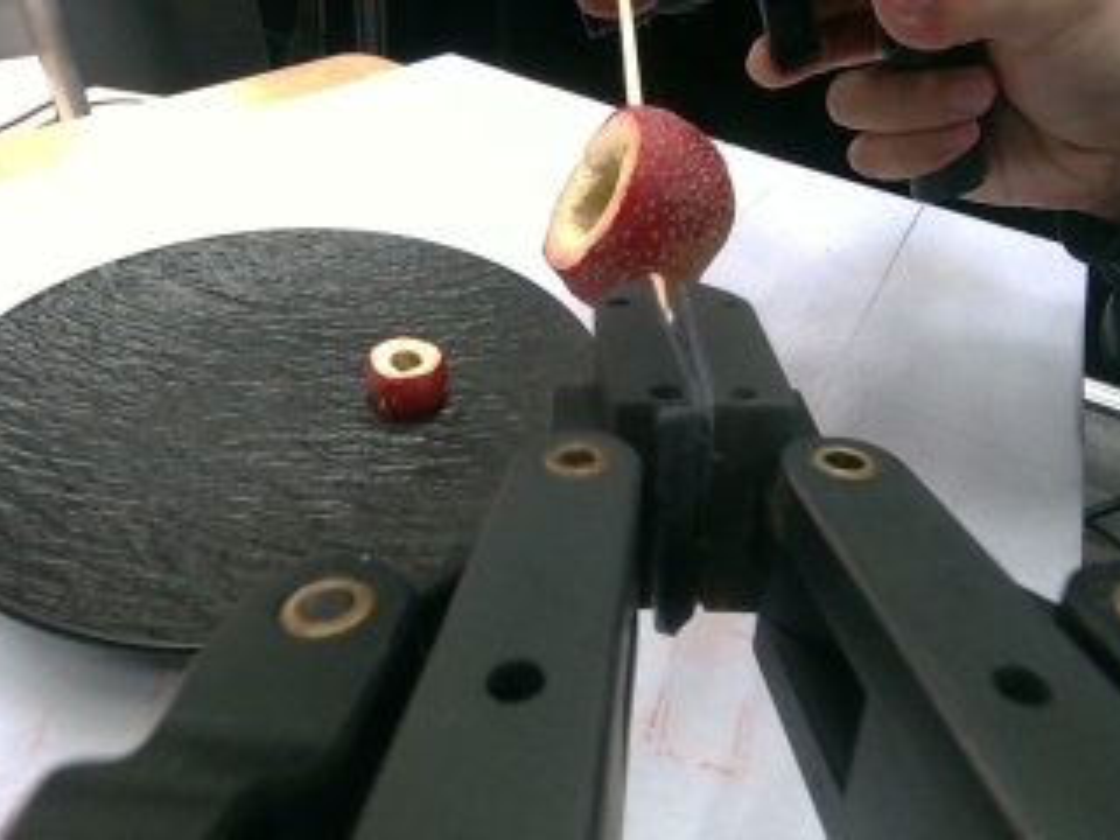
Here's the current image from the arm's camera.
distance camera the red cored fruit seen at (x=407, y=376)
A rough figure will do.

0.26 m

